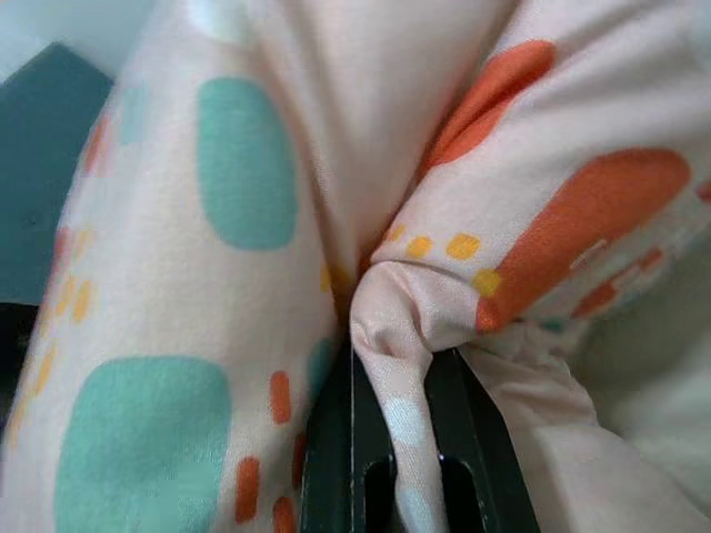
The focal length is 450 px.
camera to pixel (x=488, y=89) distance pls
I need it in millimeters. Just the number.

76

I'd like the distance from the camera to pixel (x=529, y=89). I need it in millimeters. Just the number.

71

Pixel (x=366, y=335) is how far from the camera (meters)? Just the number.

0.076

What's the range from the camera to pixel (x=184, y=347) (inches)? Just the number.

2.5

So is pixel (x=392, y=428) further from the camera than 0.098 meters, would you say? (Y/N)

N

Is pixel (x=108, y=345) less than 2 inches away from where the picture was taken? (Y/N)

N

